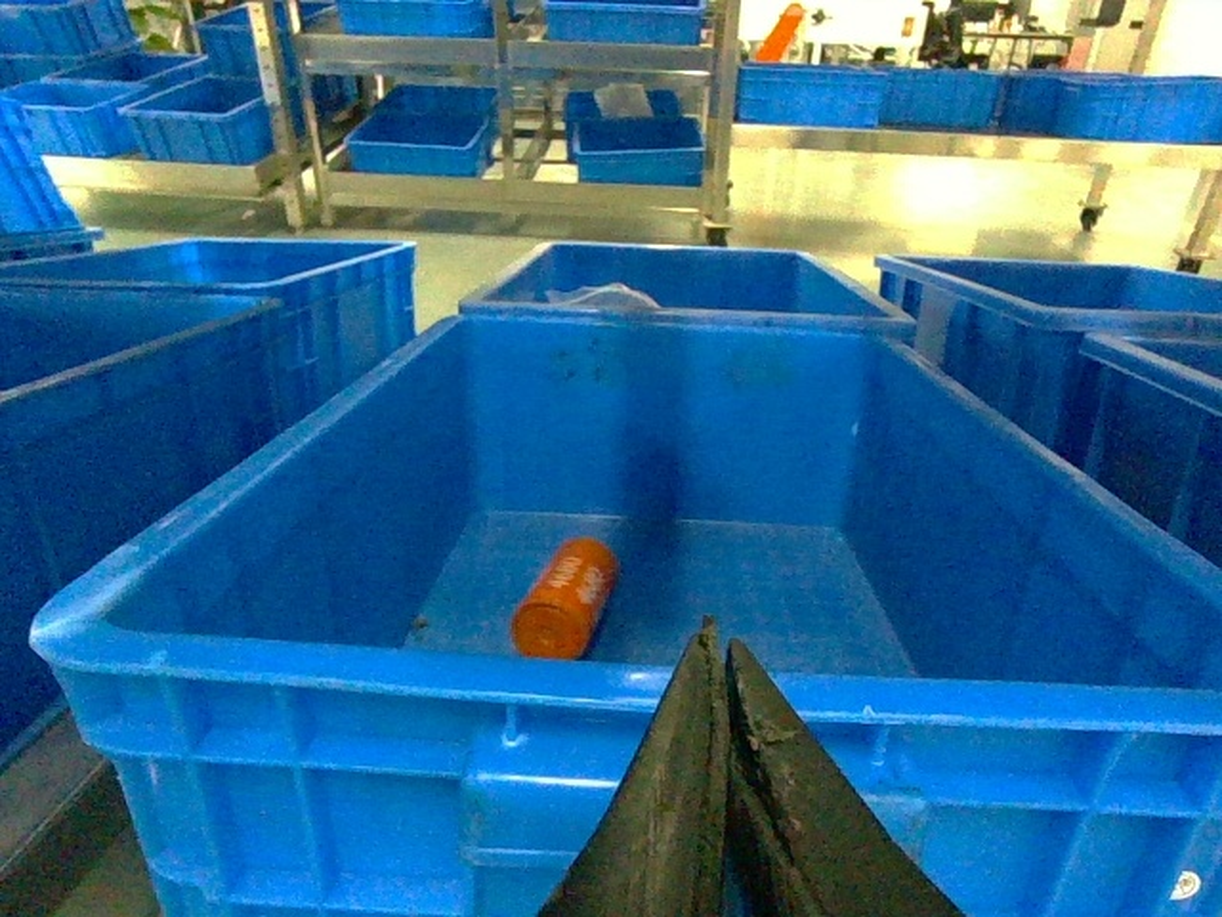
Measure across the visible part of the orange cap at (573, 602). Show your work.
True span ≈ 4.5 cm
Opposite edges: (531, 585), (602, 614)
Apparent span = √((602 − 531)² + (614 − 585)²) = 77 px
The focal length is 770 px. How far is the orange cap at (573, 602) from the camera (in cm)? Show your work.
Distance from the camera = focal length × true span ÷ apparent span = 770 × 4.5 ÷ 77 = 45.0 cm
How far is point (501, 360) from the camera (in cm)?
56.4
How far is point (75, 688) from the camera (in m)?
0.180
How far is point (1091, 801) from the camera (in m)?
0.176
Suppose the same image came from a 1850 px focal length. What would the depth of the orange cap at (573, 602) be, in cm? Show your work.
Distance from the camera = focal length × true span ÷ apparent span = 1850 × 4.5 ÷ 77 = 108.1 cm
